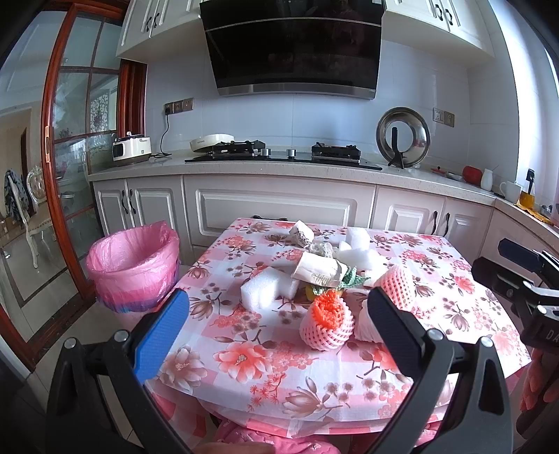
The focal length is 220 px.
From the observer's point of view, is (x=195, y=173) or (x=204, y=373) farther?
(x=195, y=173)

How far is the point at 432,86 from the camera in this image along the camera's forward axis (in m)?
0.843

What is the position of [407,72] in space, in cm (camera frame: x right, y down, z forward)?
(76.9, -94.2, 85.8)

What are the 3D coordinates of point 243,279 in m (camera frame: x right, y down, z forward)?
(-0.077, 0.108, 0.456)

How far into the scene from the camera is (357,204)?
2.339 ft

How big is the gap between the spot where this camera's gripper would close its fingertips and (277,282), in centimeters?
26.1

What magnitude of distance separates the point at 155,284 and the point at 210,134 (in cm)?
116.8

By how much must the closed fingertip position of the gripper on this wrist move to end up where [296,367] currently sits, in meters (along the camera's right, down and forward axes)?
(0.025, 0.164, 0.134)

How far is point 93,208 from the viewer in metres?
1.086

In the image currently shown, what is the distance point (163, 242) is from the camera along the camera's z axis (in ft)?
1.542

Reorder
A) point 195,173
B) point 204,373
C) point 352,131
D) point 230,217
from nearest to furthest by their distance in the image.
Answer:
point 204,373
point 195,173
point 230,217
point 352,131

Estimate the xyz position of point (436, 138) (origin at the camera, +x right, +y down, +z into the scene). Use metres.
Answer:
(0.973, -0.564, 0.982)

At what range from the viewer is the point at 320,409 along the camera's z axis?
0.201 m

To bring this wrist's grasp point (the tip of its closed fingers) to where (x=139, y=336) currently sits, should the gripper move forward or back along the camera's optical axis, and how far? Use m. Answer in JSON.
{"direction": "back", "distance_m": 0.065}

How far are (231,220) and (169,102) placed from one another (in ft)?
3.704

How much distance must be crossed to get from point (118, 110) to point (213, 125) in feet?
2.713

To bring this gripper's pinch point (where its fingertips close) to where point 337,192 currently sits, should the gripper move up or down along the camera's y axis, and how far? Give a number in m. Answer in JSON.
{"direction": "up", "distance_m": 0.162}

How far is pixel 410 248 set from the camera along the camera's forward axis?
1.910 feet

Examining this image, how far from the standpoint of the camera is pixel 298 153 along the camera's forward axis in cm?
97.8

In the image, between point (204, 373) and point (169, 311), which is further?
point (204, 373)

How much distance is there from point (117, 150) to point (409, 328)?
1.513 metres

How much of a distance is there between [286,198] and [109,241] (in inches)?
23.29

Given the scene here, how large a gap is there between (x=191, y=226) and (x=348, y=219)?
0.646 meters

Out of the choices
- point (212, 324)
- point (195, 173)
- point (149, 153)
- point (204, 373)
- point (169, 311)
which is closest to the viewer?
point (169, 311)

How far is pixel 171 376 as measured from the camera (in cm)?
23.1

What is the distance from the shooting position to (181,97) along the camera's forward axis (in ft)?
3.891
